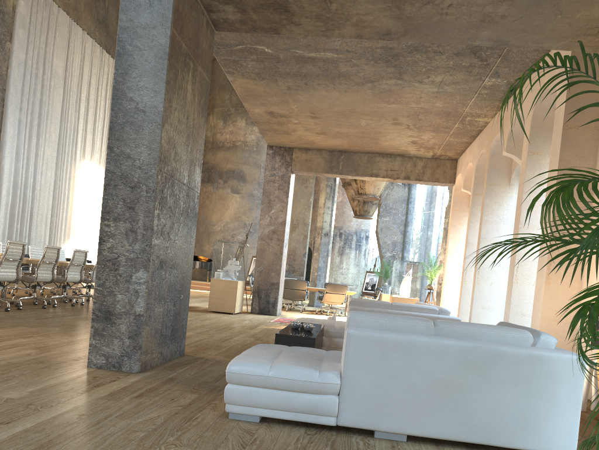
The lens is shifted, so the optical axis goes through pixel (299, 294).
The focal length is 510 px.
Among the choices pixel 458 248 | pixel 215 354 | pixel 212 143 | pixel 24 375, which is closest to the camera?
pixel 24 375

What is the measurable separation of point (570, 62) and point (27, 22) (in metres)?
17.3

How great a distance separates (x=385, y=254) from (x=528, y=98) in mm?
11222

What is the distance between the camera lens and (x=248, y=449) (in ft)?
8.49

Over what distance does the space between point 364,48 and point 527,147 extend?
242cm

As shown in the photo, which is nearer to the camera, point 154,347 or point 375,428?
point 375,428

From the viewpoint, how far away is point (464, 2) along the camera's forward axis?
13.8ft

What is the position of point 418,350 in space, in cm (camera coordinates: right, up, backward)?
(69, -32, -296)

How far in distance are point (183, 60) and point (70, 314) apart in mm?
4869

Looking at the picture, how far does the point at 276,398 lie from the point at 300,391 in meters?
0.15

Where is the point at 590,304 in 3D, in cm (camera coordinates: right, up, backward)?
(103, -4, -183)

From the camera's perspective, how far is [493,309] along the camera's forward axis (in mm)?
8531

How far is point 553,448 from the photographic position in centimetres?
290

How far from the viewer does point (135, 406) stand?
3162 millimetres

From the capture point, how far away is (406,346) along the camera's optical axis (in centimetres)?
297

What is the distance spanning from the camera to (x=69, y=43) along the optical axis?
1695 cm

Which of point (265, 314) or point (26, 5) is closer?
point (265, 314)

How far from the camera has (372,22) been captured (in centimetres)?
466

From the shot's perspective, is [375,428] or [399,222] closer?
[375,428]

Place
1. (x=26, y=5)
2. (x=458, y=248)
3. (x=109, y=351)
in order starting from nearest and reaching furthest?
(x=109, y=351), (x=458, y=248), (x=26, y=5)

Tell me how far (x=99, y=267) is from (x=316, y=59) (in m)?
4.45

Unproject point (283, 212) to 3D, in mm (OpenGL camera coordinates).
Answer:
(-353, 1872, -11721)

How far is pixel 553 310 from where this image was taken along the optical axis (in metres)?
5.47
